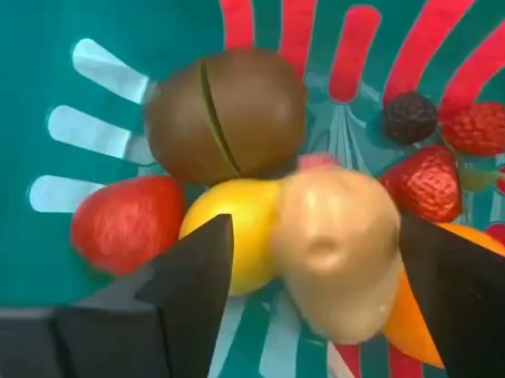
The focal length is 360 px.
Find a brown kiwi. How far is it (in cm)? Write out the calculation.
Pixel: (225, 115)
Edges: (146, 127), (304, 106)
Span in pixels = √((304 − 146)² + (127 − 106)²) = 159 px
Actual span ≈ 6.1 cm
Depth = focal length × actual span ÷ span in pixels = 360 × 6.1 ÷ 159 = 13.8 cm
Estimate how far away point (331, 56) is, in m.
0.162
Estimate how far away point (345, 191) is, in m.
0.108
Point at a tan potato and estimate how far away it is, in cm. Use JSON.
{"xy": [338, 250], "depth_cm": 10.4}
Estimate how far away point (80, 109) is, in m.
0.138
